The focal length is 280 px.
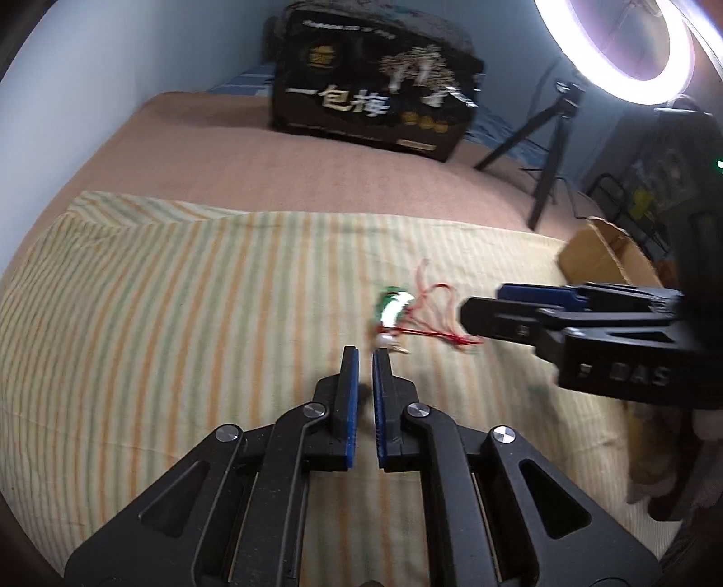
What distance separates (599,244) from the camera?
182 millimetres

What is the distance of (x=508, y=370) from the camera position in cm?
14.7

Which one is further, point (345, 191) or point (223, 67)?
point (223, 67)

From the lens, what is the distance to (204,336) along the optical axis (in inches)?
4.50

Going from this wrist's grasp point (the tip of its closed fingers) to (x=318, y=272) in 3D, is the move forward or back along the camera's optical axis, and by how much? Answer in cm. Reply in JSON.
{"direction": "forward", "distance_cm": 2.6}

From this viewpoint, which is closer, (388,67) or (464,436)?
(464,436)

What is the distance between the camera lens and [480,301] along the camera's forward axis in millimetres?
121

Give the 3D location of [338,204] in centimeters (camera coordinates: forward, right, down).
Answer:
(20.5, -1.8, -6.1)

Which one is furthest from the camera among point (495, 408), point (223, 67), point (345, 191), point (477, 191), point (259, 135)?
point (223, 67)

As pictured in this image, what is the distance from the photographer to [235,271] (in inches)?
5.55

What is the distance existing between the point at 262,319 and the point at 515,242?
23.2 centimetres

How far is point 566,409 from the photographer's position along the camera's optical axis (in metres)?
0.14

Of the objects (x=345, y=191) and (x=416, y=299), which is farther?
(x=345, y=191)

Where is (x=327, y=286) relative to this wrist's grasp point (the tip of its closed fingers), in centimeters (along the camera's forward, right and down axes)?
(2.2, -1.9, -3.4)

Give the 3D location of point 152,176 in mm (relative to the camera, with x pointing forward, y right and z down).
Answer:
(175, -180, -93)

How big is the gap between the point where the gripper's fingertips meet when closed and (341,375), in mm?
36

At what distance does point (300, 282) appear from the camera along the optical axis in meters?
0.15

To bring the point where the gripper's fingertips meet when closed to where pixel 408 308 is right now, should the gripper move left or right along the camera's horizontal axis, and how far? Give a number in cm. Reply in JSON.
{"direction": "right", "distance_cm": 2.6}

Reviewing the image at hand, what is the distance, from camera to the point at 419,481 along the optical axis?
3.90 inches

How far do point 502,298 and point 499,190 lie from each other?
0.23 m

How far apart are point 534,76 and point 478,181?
1.56 m

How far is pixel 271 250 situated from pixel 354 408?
0.357 feet

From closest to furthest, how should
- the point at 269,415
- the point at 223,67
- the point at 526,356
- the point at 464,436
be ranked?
1. the point at 464,436
2. the point at 269,415
3. the point at 526,356
4. the point at 223,67

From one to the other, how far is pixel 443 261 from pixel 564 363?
0.436ft

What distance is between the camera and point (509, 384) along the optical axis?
0.463ft

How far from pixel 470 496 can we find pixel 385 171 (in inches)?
10.55

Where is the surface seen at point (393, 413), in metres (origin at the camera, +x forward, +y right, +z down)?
(0.078, 0.009, 0.039)
